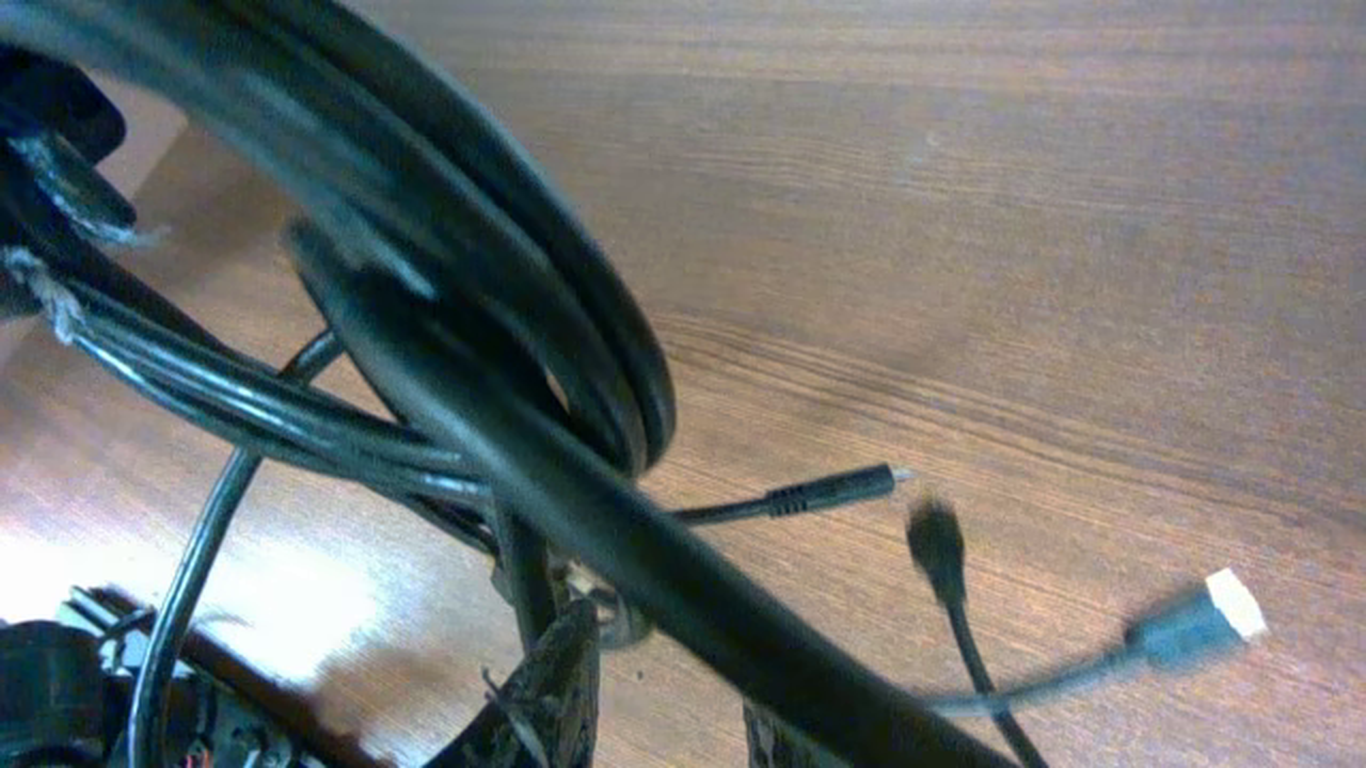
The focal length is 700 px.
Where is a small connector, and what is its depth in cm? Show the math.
Position in the image: (931, 530)
Opposite edges: (924, 501), (953, 603)
Size in pixels = sqrt((953 - 924)^2 + (603 - 501)^2) = 106 px
Physical size: about 5.8 cm
Distance = focal length * physical size / size in pixels = 700 * 5.8 / 106 = 38.3 cm
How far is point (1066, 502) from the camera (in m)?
0.378
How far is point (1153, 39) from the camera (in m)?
0.481
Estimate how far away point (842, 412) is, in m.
0.440
